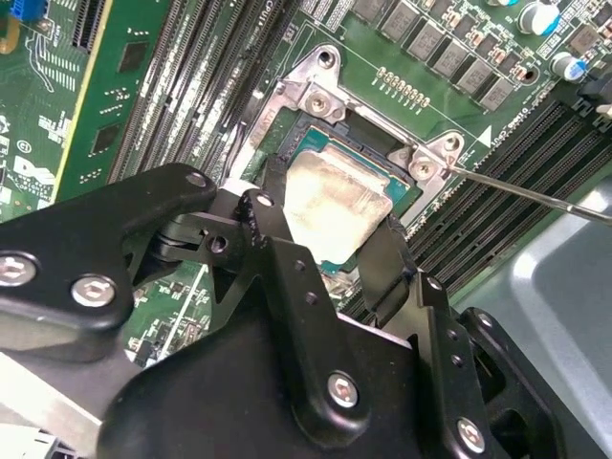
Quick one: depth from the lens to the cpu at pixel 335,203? 0.145 metres
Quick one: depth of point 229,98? 0.132 metres
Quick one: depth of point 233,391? 0.060 metres
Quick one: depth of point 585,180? 0.147 metres
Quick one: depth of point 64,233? 0.068 metres
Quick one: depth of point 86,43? 0.116 metres
